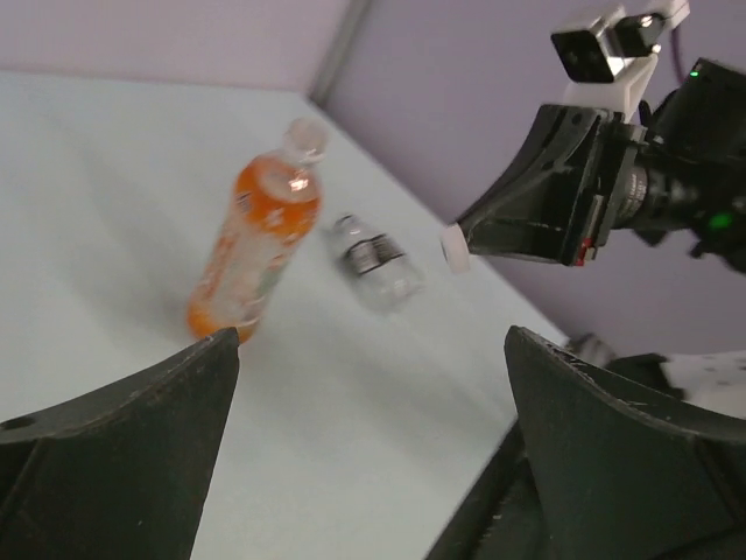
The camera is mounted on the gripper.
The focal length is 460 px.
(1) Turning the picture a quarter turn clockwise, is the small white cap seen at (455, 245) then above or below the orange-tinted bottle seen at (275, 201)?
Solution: below
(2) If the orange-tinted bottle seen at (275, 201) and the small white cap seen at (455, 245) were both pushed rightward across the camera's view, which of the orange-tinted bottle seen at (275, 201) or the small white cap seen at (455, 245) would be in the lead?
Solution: the small white cap
